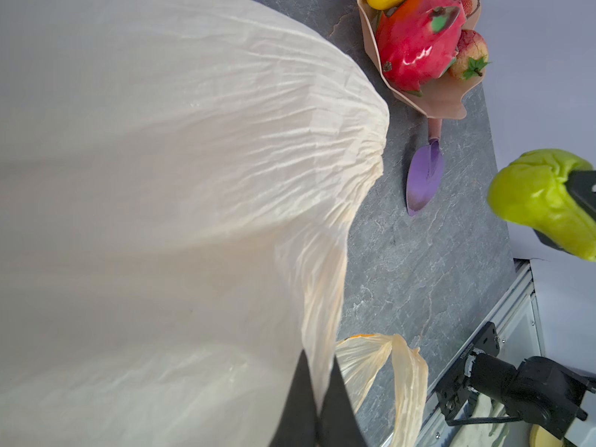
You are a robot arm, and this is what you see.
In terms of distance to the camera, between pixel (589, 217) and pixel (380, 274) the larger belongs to pixel (380, 274).
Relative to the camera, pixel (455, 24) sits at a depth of 0.265 m.
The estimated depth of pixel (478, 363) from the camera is 0.424 m.
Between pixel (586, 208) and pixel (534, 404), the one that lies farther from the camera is pixel (534, 404).
